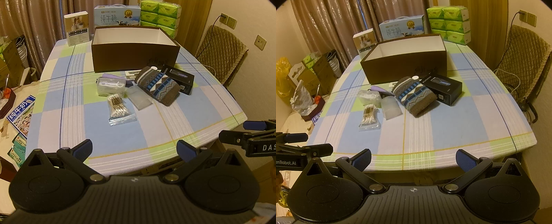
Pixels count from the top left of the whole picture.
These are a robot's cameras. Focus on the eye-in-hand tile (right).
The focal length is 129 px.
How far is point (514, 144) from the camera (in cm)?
26.0
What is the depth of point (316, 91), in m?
1.043
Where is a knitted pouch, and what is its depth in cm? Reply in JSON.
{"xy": [414, 94], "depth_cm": 38.7}
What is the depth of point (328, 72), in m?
1.203
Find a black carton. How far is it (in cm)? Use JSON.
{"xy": [444, 87], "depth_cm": 37.7}
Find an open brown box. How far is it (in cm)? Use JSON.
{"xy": [403, 66], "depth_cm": 46.3}
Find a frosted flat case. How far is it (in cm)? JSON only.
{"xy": [390, 107], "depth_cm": 41.3}
